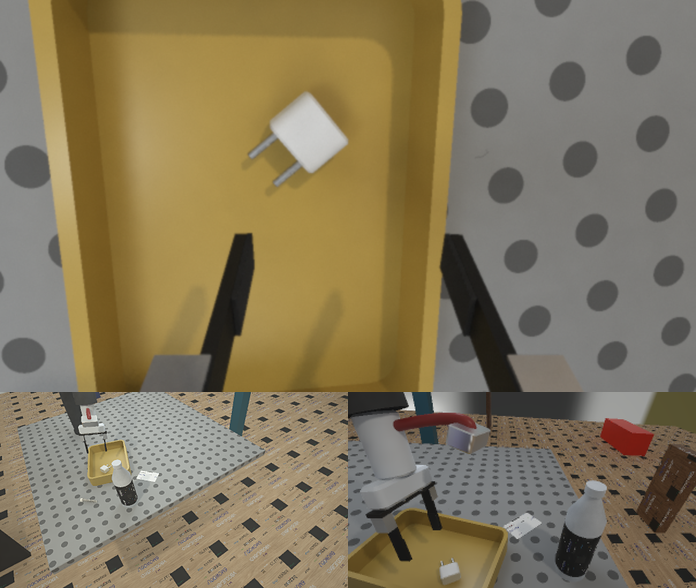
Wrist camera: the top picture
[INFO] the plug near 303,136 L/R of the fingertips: Left
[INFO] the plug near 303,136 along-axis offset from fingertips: 0.07 m
